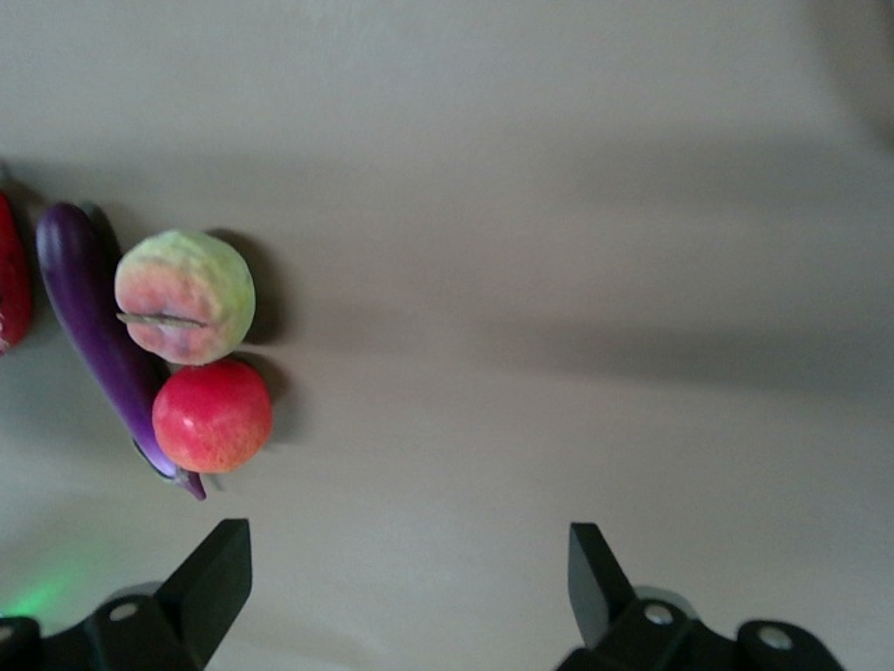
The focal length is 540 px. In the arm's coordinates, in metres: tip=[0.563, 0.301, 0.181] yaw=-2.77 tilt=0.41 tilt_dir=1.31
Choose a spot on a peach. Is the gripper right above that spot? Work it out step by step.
Peach: at (185, 287)
Where the gripper would land: (504, 308)
Offset right in the picture ≈ -0.173 m
Offset up in the picture ≈ 0.020 m
Picture right, in the arm's axes = (cos(yaw), sin(yaw)) = (cos(-2.77), sin(-2.77)) = (-0.932, -0.363)
Picture up, in the arm's axes = (-sin(yaw), cos(yaw)) = (0.363, -0.932)
Move = offset right * picture right + offset up * picture up = -0.173 * (-0.932, -0.363) + 0.020 * (0.363, -0.932) = (0.168, 0.044) m
Target = tip + move = (0.563, 0.301) + (0.168, 0.044) = (0.731, 0.345) m
Distance to move = sqrt(0.168^2 + 0.044^2) = 0.174 m
Lined up (within 0.02 m)? 0.174 >= 0.02, so no
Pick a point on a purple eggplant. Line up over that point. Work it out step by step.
Purple eggplant: at (73, 250)
Where the gripper would land: (504, 308)
Offset right in the picture ≈ -0.283 m
Offset up in the picture ≈ 0.026 m
Picture right, in the arm's axes = (cos(yaw), sin(yaw)) = (cos(-2.77), sin(-2.77)) = (-0.932, -0.363)
Picture up, in the arm's axes = (-sin(yaw), cos(yaw)) = (0.363, -0.932)
Move = offset right * picture right + offset up * picture up = -0.283 * (-0.932, -0.363) + 0.026 * (0.363, -0.932) = (0.273, 0.078) m
Target = tip + move = (0.563, 0.301) + (0.273, 0.078) = (0.836, 0.379) m
Distance to move = sqrt(0.273^2 + 0.078^2) = 0.284 m
Lined up already (within 0.02 m)? 0.284 >= 0.02, so no
